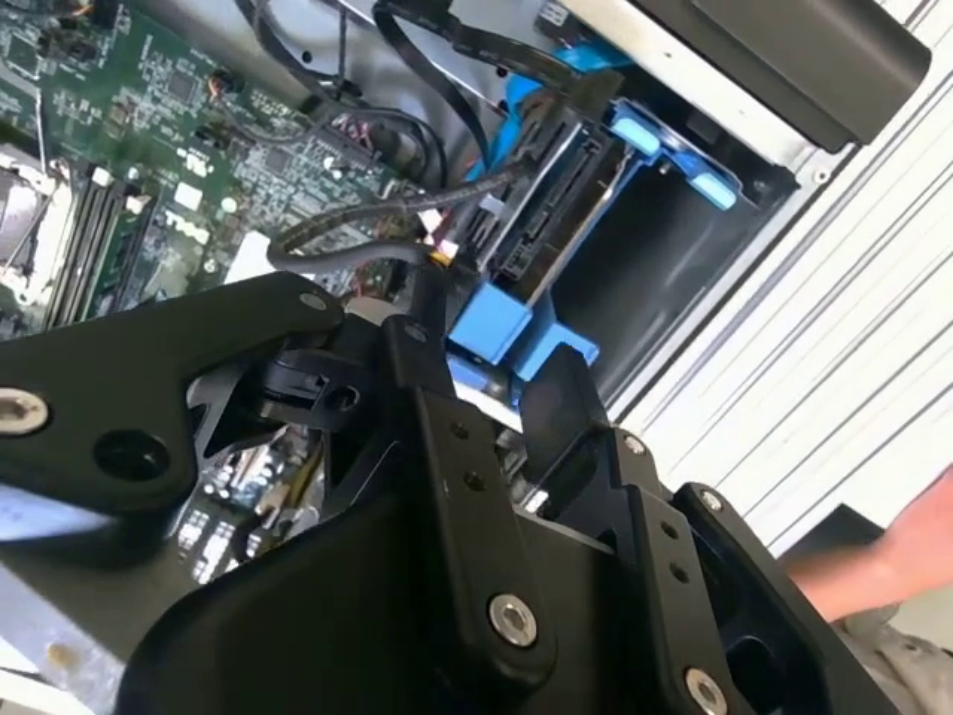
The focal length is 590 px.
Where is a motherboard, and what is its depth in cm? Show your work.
Position in the image: (183, 164)
Edge pixels: (32, 168), (387, 168)
Size in the image = 387 - 32 = 355 px
True size ~ 20.1 cm
Depth = focal length * true size / size in the image = 590 * 20.1 / 355 = 33.4 cm
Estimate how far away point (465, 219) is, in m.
0.27
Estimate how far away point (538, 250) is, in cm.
21.5
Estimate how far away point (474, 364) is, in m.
0.23
